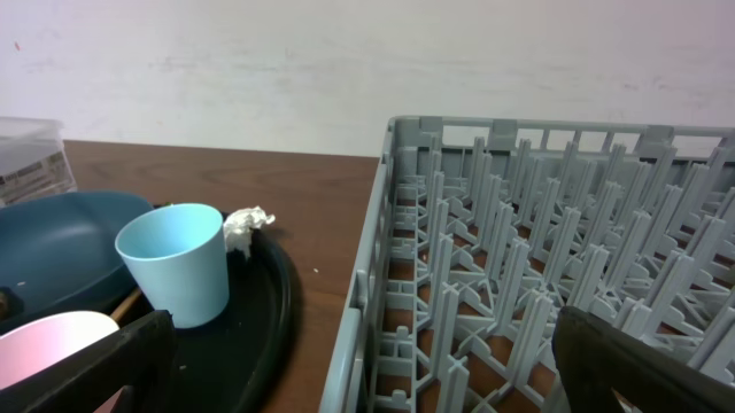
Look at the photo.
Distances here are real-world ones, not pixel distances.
Input: Checking: how far is point (605, 63) from point (585, 234)?
Output: 10.5 in.
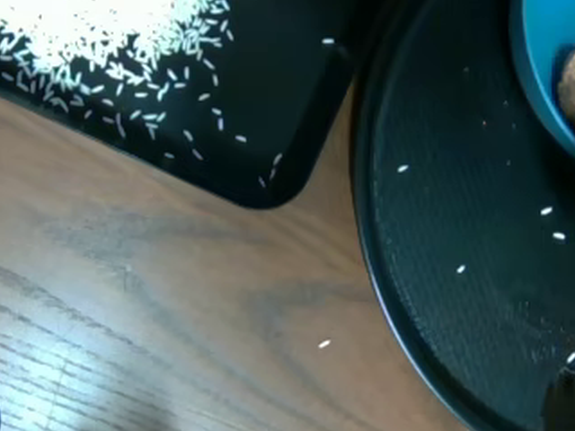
Input: Checking: how far is point (225, 24) from point (90, 324)?
Output: 6.8 in.
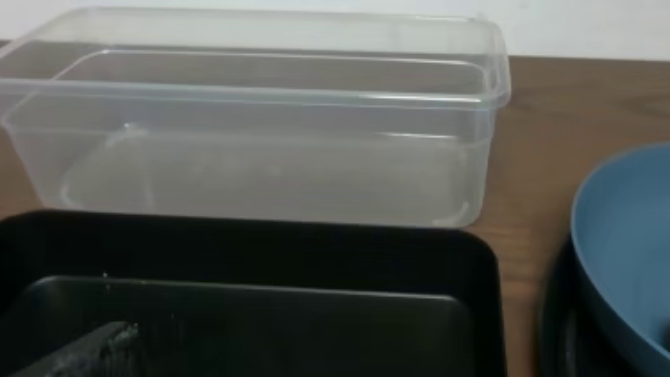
Input: Checking: how far is point (238, 15) from point (638, 358)?
Output: 13.8 in.
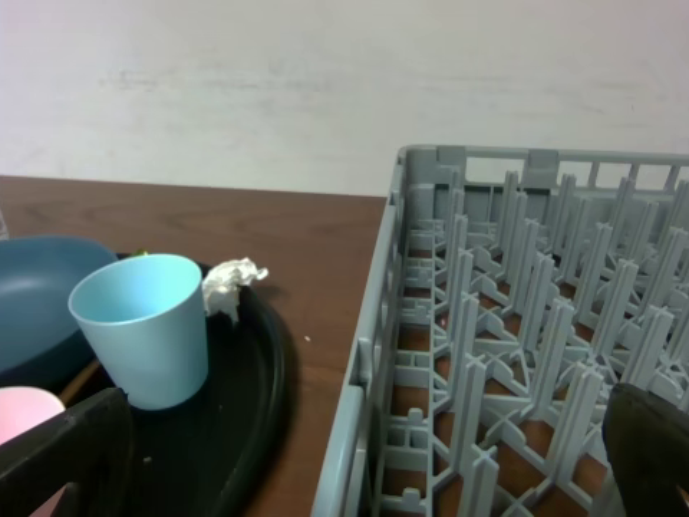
Input: Checking: how far is point (10, 375) from point (257, 342)?
Output: 6.1 in.
